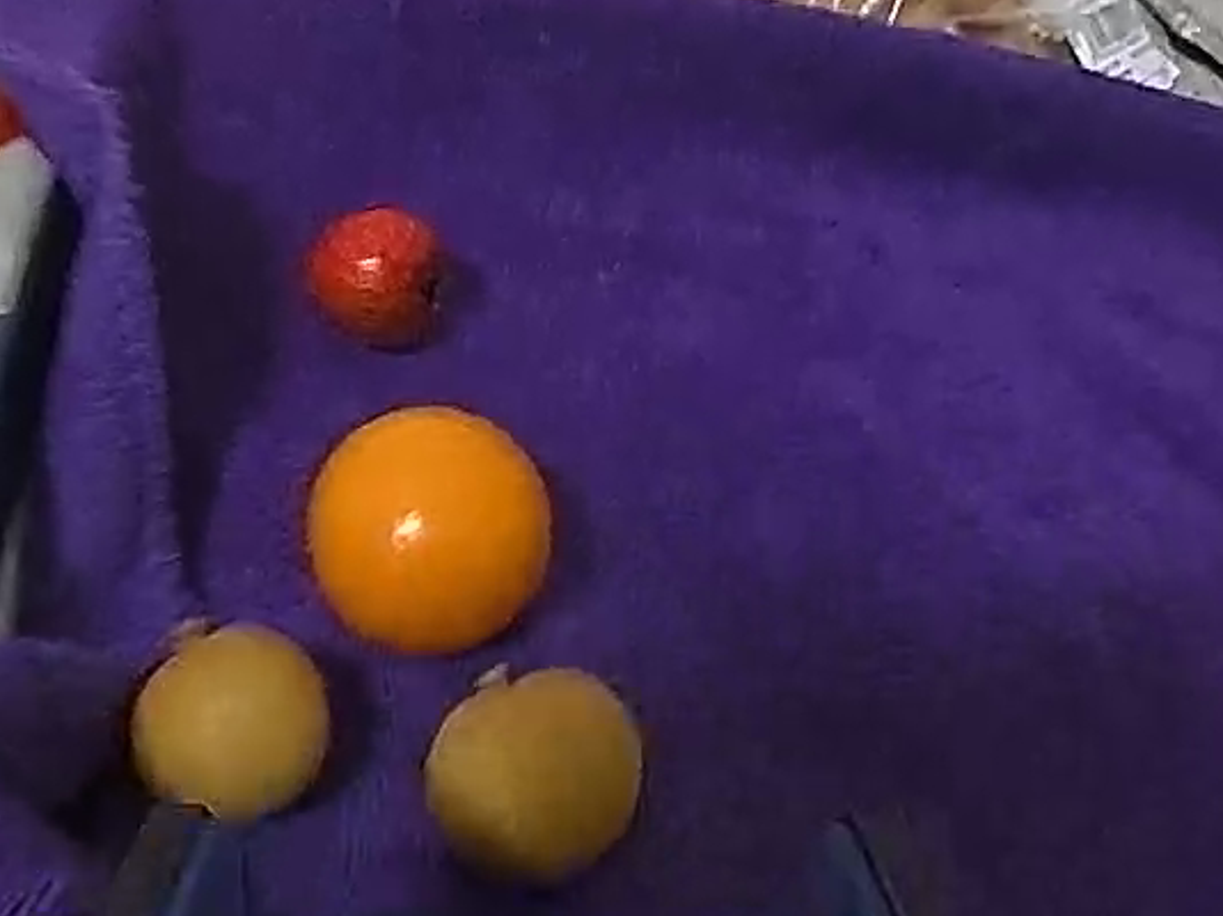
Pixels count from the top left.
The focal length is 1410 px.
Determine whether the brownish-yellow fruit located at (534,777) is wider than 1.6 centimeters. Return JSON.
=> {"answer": true}
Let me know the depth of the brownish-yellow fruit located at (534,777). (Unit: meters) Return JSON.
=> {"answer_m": 0.174}
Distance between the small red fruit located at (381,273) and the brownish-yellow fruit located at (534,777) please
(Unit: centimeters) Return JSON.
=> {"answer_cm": 9.2}
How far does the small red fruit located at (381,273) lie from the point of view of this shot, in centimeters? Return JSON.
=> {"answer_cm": 22.7}
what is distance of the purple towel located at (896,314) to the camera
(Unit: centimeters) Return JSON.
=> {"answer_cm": 27.4}
